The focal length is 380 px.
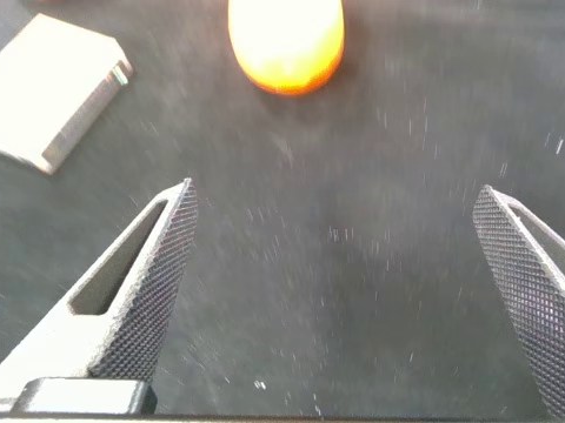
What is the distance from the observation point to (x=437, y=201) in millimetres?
217

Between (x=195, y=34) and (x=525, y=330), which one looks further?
(x=195, y=34)

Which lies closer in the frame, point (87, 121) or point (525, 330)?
point (525, 330)

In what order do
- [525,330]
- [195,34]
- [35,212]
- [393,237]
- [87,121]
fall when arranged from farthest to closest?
[195,34] > [87,121] > [35,212] > [393,237] > [525,330]

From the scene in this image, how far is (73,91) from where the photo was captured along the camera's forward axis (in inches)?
9.80

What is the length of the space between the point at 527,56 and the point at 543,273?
0.800ft

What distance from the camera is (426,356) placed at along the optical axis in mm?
180

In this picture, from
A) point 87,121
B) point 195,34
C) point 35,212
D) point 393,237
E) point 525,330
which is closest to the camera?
point 525,330

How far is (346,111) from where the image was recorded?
9.87 inches

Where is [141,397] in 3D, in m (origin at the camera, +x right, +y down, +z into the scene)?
(-0.024, 0.032, 0.066)

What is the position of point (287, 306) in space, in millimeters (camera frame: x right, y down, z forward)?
(3, 49, 196)

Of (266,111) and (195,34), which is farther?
(195,34)

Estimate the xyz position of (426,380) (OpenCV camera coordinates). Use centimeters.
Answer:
(6.8, 8.0, 17.6)

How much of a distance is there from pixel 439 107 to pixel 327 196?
102mm

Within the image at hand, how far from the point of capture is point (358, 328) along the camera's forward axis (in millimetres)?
188

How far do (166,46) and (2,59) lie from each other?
0.103 m

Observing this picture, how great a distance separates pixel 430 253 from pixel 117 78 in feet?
0.763

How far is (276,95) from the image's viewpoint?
0.259 m

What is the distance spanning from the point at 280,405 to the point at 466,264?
120 millimetres

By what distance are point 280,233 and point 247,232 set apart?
1.8 centimetres

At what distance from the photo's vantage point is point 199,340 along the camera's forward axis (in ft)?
0.626

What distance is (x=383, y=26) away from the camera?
0.285 metres

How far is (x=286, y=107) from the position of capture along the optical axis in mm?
255
